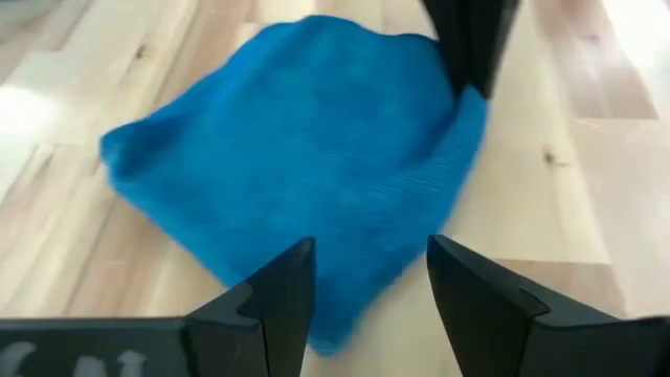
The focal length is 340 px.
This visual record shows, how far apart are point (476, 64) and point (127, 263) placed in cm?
17.1

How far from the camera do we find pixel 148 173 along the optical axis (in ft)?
0.50

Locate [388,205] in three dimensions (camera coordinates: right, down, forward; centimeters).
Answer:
(2.1, 0.6, 14.1)

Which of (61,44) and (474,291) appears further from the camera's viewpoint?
(61,44)

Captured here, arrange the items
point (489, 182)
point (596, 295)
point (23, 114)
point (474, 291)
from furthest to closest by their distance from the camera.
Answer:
point (23, 114) → point (489, 182) → point (596, 295) → point (474, 291)

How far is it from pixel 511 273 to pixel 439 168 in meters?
0.08

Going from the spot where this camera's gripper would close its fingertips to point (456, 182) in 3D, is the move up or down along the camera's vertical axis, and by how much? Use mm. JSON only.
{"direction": "up", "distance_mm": 23}

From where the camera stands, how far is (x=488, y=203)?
145 mm

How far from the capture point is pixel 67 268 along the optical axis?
0.14 metres

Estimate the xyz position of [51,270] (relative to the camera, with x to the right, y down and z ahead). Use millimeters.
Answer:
(-120, 33, 141)

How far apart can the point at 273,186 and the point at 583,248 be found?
129 millimetres

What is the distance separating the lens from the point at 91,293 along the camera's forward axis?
135 mm

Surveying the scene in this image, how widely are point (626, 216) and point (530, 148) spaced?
0.05 meters

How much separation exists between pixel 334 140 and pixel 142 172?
8.9 centimetres

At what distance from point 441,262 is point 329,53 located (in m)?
0.13

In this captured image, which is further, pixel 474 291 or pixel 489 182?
pixel 489 182

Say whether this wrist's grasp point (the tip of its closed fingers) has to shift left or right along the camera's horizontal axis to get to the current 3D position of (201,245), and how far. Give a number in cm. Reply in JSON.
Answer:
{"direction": "left", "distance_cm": 6.5}

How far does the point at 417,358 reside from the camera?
11.8 cm

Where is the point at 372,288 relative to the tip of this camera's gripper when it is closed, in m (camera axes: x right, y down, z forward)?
(0.003, 0.017, 0.018)

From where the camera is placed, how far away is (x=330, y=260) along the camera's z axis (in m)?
0.13

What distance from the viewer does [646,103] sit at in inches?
6.59

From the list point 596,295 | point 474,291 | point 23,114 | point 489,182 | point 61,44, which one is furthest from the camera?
point 61,44

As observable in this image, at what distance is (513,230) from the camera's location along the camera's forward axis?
0.14m

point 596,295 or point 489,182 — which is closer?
point 596,295

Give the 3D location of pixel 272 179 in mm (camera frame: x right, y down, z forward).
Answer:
(-29, -6, 150)

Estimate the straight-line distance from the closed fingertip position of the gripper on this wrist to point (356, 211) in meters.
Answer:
0.03

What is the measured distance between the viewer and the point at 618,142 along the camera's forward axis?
0.515ft
